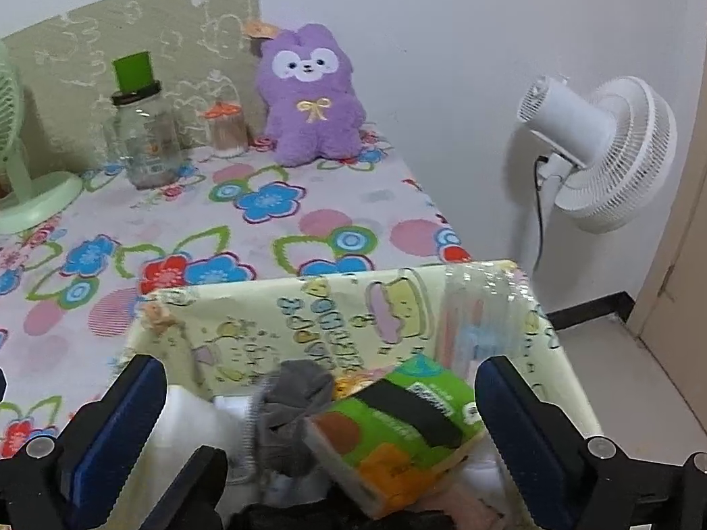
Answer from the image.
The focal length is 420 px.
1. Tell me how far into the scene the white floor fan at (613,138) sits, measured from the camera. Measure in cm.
52.5 cm
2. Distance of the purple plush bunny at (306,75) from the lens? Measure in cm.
53.0 cm
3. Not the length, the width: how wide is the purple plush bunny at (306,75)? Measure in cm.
12.1 cm
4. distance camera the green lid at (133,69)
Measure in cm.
46.7 cm
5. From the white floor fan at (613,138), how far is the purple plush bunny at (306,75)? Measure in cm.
48.9 cm
